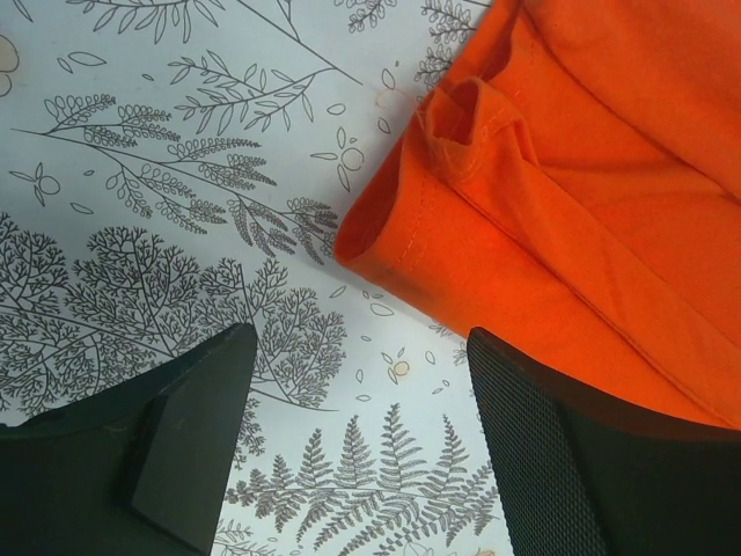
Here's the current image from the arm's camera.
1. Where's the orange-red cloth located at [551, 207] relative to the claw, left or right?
right
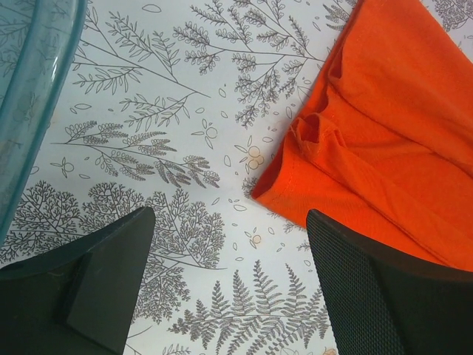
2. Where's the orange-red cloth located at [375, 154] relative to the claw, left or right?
right
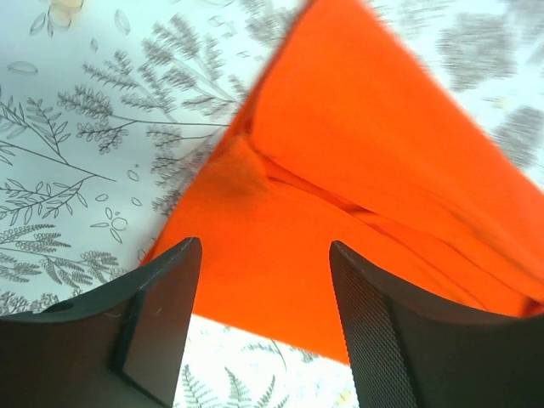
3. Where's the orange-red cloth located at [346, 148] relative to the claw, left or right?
right
